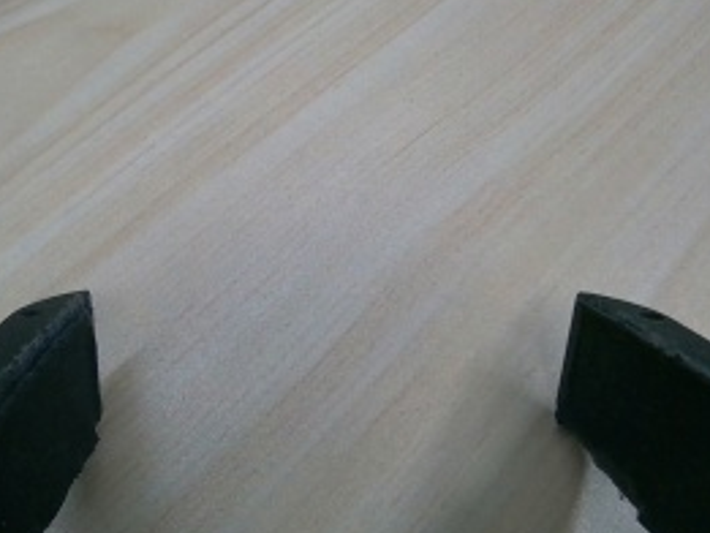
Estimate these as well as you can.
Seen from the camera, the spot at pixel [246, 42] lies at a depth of 15.0 cm.
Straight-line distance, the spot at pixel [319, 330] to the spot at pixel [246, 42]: 8.1 cm.
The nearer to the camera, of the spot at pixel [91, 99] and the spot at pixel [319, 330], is the spot at pixel [319, 330].
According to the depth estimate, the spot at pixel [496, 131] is 14.4 cm from the camera.
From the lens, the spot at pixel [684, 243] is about 13.4 cm away.
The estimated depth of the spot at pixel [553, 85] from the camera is 15.2 cm.
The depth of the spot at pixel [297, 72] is 14.6 cm.
